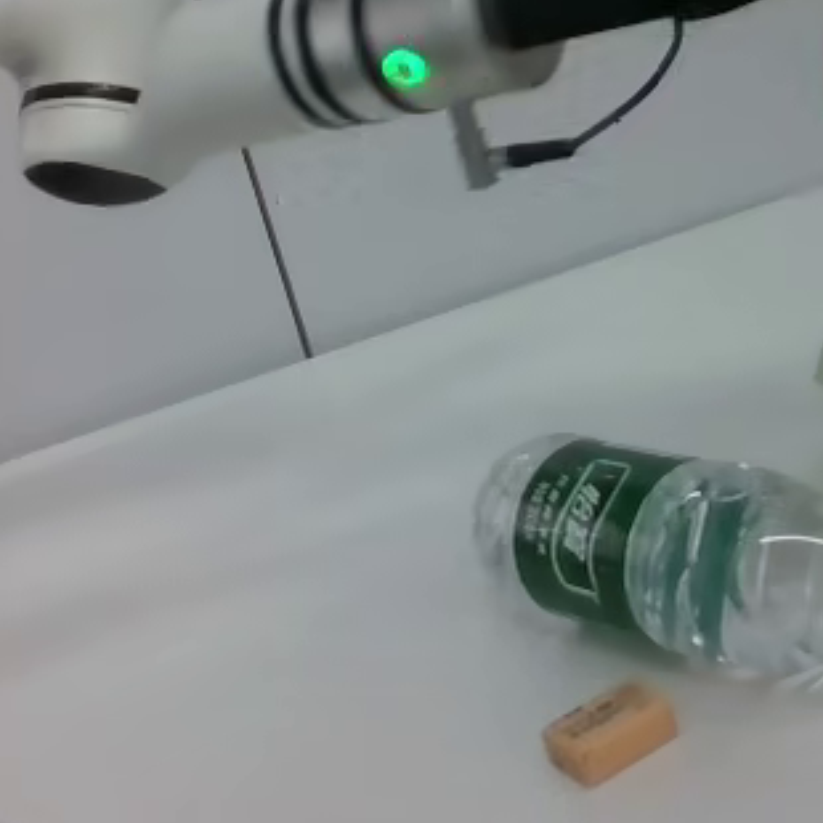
- Would the tan eraser make it through a 3.1 centimetres-wide passage? True or false?
- true
- Give the true size of the tan eraser along its longest axis.
- about 3 centimetres
- The bottle is how far from the camera?
- about 46 centimetres
